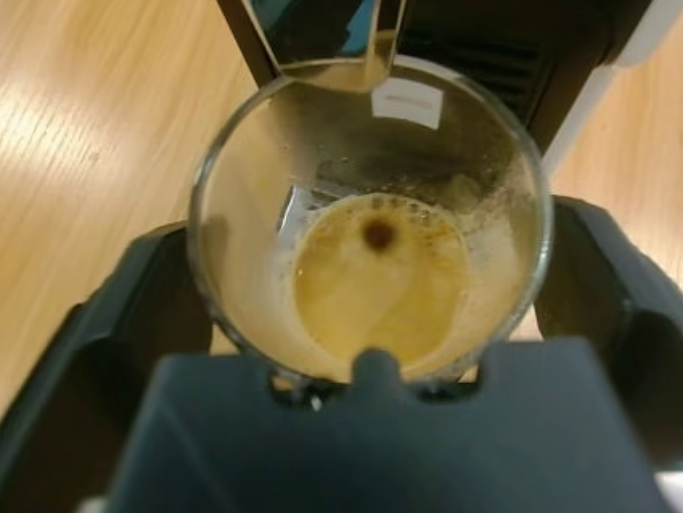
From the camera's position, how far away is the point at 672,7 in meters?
0.077

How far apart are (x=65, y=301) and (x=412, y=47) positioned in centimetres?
18.5

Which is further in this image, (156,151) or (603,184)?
(156,151)

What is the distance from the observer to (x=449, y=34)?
0.097 metres

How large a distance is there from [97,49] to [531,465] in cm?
28.7

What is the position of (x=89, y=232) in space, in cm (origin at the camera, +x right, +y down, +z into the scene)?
(-11.4, -1.1, 22.2)

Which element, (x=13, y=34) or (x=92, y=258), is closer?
(x=92, y=258)

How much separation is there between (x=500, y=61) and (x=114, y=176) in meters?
0.191

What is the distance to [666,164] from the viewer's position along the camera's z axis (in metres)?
0.201

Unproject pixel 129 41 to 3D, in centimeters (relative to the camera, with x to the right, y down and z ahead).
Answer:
(-11.1, -11.3, 25.5)

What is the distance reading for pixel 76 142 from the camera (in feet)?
0.781

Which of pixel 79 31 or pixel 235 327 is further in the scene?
pixel 79 31

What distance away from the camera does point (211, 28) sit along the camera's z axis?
0.251 meters

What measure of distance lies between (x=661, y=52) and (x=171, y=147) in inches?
9.37

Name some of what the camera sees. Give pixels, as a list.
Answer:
- small clear tumbler [370,142]

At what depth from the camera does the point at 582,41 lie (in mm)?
88

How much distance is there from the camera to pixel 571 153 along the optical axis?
208mm

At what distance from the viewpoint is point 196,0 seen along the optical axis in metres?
0.258
